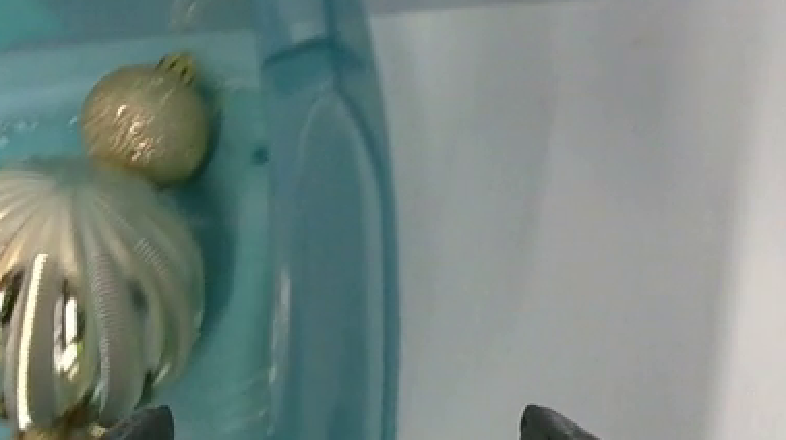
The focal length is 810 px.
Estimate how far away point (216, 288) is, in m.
0.245
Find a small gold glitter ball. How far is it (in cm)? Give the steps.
Pixel: (145, 122)
Edges: (86, 142), (208, 109)
Apparent span = sqrt((208 - 86)^2 + (142 - 109)^2) = 126 px
Actual span: about 3.8 cm
Depth = focal length * actual span / apparent span = 810 * 3.8 / 126 = 24.4 cm
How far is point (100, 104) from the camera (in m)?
0.238
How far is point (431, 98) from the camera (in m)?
0.231
